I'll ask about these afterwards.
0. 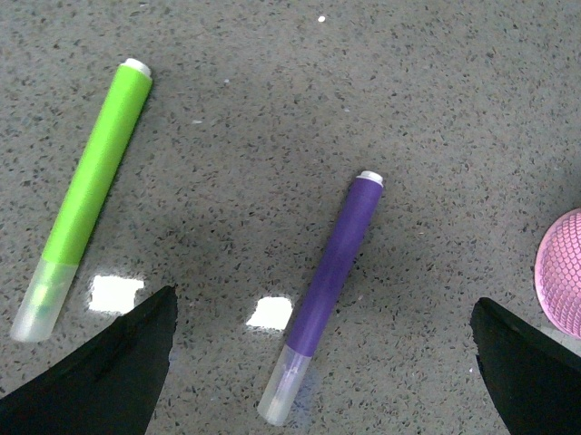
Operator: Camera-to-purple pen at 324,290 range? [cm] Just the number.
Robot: 17.7
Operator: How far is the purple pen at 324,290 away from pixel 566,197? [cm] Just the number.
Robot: 16.6
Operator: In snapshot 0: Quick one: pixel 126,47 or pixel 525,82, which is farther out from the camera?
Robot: pixel 525,82
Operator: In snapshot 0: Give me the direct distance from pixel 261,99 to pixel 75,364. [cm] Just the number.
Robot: 14.8
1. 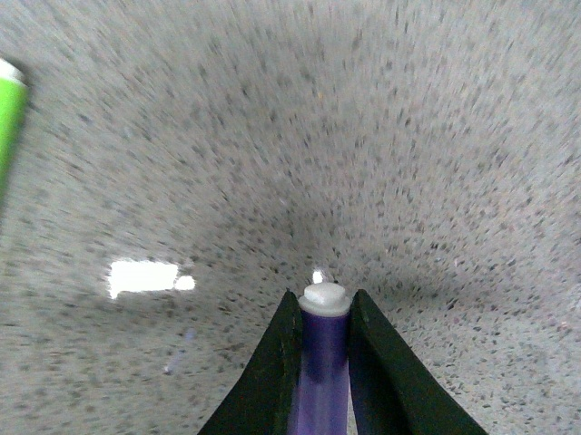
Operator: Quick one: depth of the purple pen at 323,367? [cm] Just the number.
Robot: 8.6
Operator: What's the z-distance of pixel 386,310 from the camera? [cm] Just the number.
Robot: 14.0
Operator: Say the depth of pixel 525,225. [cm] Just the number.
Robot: 15.0
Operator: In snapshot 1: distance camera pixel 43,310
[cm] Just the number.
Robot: 11.9
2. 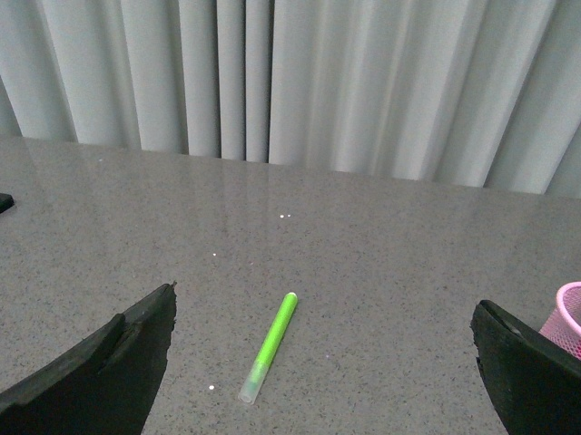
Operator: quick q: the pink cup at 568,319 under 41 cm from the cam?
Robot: yes
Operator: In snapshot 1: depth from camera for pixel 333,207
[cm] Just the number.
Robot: 13.5
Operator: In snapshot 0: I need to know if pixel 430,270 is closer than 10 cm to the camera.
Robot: no
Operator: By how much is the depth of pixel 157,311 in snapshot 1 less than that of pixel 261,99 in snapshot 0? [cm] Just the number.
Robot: 5.7
